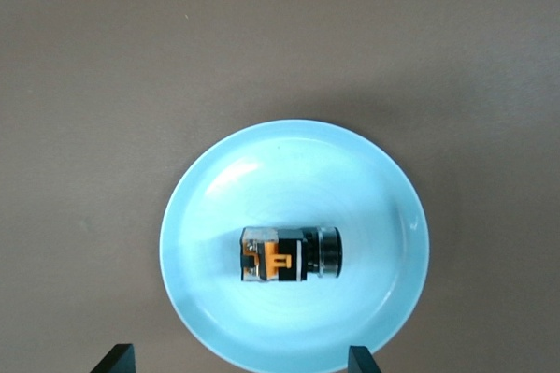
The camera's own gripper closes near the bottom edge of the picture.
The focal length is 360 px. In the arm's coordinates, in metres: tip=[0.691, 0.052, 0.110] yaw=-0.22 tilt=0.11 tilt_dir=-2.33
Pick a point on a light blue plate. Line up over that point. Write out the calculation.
Light blue plate: at (284, 172)
Going straight down, the gripper lands at: (258, 284)
Error right in the picture ≈ 0.020 m
Error up in the picture ≈ 0.082 m
Picture right, in the arm's axes = (cos(yaw), sin(yaw)) = (cos(-0.22), sin(-0.22)) = (0.976, -0.218)
Picture up, in the arm's axes = (-sin(yaw), cos(yaw)) = (0.218, 0.976)
Move = error right × picture right + error up × picture up = 0.020 × (0.976, -0.218) + 0.082 × (0.218, 0.976) = (0.037, 0.076) m
New position = tip + move = (0.691, 0.052) + (0.037, 0.076) = (0.728, 0.128) m
Distance to move = √(0.037² + 0.076²) = 0.085 m
Lined up before the move (within 0.02 m)? 0.085 ≥ 0.02, so no
